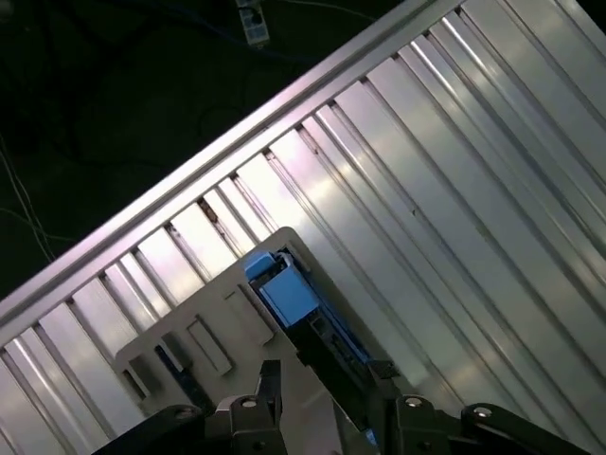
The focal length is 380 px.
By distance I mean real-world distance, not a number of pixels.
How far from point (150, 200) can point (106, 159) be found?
100.4 centimetres

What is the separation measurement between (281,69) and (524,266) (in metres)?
1.069

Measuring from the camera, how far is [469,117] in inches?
14.42

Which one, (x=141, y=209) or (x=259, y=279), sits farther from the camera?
(x=141, y=209)

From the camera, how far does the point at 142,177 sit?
1213mm

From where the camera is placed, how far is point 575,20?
14.40 inches

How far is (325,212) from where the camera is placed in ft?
1.187

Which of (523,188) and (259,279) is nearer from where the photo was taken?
(259,279)

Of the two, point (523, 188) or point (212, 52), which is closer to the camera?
point (523, 188)

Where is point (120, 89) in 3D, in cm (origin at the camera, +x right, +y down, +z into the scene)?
(-59.1, -46.7, 122.4)

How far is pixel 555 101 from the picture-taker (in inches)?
14.34

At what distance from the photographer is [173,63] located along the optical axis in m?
1.223

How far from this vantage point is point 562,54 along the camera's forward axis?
366 millimetres

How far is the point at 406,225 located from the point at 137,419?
314 millimetres

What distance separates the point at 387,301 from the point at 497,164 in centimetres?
17.1

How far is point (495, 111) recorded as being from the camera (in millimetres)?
366

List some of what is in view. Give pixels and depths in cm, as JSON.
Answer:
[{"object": "ribbed metal table", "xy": [454, 190], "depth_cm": 36.3}]

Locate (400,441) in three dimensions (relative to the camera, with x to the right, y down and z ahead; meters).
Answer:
(0.026, 0.054, 0.096)
